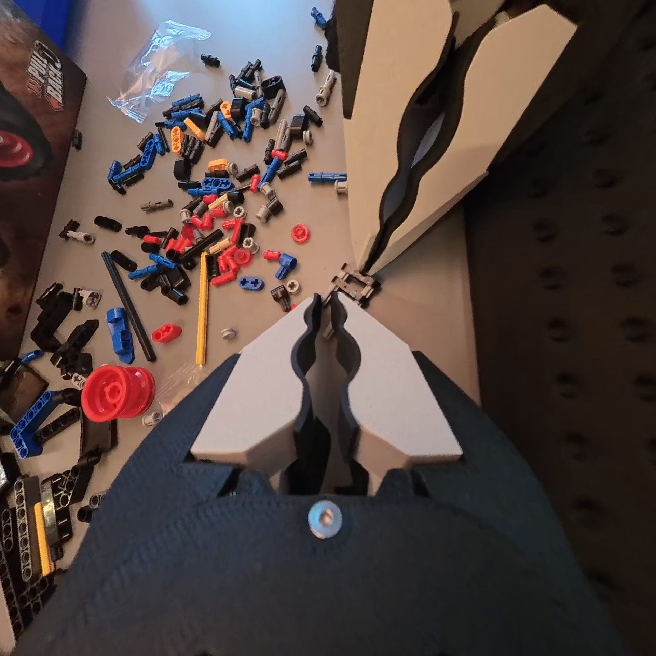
Input: the point at (469, 393) further from lens than the point at (356, 346)
Yes or no?
Output: yes
Input: Depth of the point at (375, 306) from the viewer?
Output: 0.15 m
Input: Can you tell how far the grey table at (419, 319) is from the camera?
Output: 0.14 m
